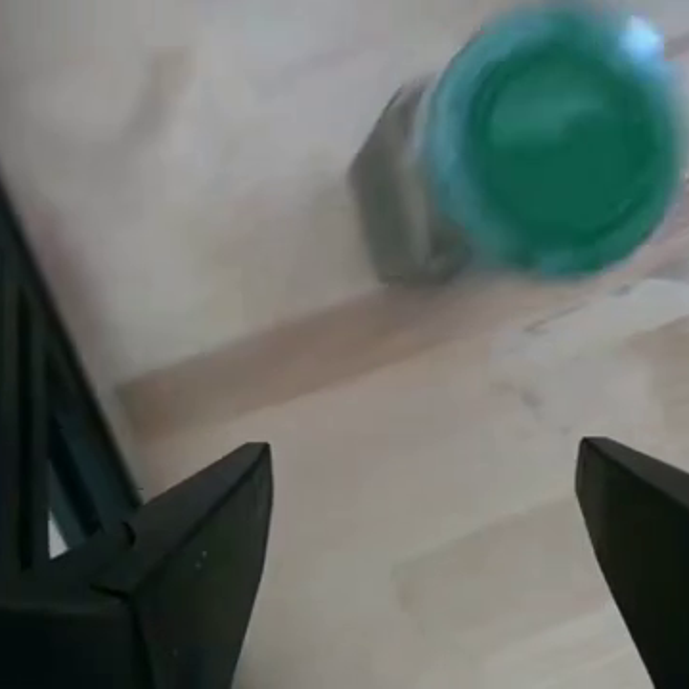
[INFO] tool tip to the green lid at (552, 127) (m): 0.058
